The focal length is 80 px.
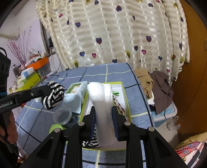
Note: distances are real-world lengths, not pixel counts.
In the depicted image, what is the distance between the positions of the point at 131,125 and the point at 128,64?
57.6 cm

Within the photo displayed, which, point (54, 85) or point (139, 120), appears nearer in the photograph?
point (54, 85)

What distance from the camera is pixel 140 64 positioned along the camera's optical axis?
0.689 metres

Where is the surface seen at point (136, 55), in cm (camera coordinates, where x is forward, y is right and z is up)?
(61.8, 29.4, 28.9)

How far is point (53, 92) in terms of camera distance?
131mm

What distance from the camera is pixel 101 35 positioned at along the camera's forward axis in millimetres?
560

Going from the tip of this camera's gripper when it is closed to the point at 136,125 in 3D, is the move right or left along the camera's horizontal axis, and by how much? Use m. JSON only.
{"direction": "right", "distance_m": 0.105}

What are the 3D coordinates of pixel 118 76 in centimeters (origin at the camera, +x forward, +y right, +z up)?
(46.3, 8.9, 6.7)

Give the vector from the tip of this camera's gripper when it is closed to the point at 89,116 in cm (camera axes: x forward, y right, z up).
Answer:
(-3.7, -1.7, 0.1)

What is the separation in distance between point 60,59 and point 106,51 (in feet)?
1.419

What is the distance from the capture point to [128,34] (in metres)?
0.509

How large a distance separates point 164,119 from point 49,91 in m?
0.805

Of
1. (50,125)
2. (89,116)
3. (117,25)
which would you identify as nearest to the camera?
(89,116)

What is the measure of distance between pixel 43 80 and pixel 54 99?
74.9 cm

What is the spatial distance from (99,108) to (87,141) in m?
0.052

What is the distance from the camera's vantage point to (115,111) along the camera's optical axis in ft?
0.339

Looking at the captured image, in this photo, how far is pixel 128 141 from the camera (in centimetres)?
5.5

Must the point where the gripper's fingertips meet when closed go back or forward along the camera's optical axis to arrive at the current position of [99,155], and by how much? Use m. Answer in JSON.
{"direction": "forward", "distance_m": 0.031}

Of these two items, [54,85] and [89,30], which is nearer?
[54,85]

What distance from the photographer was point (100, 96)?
0.117 metres

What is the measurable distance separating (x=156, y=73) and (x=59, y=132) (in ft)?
2.997

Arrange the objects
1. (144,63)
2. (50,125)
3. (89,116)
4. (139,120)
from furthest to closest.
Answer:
1. (144,63)
2. (50,125)
3. (139,120)
4. (89,116)

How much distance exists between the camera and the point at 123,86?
383 mm

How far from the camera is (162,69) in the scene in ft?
2.227

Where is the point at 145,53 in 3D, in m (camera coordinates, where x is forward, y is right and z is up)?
(0.627, 0.402, 0.330)

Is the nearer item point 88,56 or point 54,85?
point 54,85

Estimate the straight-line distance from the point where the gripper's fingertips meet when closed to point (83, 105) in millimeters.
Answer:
171
